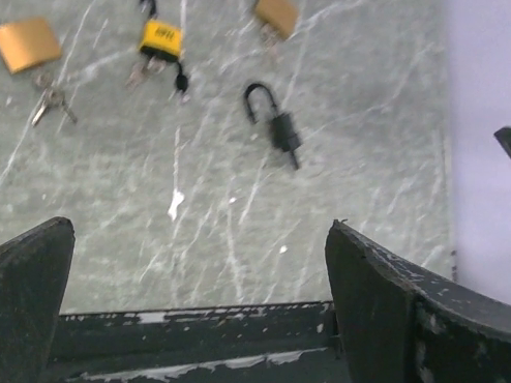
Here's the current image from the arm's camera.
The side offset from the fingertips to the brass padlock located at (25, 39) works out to 191mm to the left.
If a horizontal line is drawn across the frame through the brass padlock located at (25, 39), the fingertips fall below it.
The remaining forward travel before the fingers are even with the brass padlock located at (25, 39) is 306mm.
